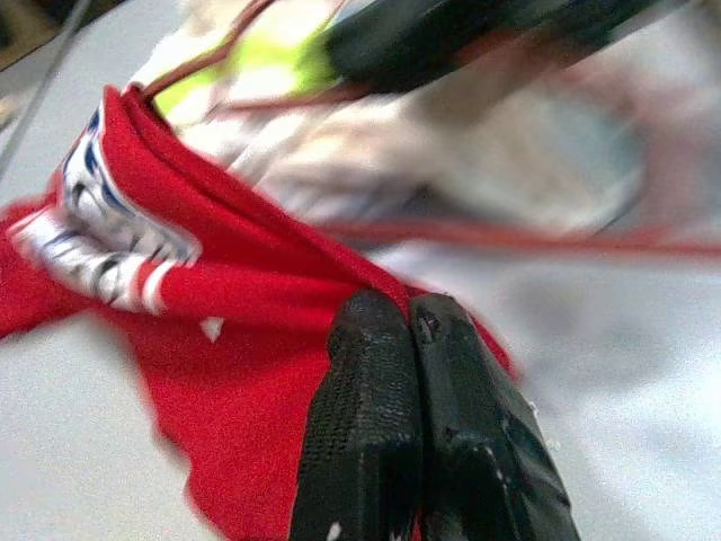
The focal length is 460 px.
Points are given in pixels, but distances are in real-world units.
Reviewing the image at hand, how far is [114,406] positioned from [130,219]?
138 mm

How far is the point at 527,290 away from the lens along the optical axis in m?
0.211

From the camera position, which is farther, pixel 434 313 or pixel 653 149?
pixel 653 149

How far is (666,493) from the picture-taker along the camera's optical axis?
155mm

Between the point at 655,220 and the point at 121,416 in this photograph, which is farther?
the point at 121,416

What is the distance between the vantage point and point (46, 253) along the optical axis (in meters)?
0.238

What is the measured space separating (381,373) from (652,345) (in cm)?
15.9

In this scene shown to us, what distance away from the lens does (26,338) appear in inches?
13.75

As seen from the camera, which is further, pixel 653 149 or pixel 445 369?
pixel 653 149

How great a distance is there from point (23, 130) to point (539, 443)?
735mm

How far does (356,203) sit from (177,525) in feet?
0.607

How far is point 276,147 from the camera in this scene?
275 mm

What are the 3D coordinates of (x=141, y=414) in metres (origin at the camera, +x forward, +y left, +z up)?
(0.263, 0.128, -0.082)

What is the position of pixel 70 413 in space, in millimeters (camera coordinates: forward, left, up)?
(294, 189, -90)

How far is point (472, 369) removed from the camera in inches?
2.60

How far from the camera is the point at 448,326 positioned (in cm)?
7.5

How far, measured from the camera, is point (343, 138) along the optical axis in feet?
0.803
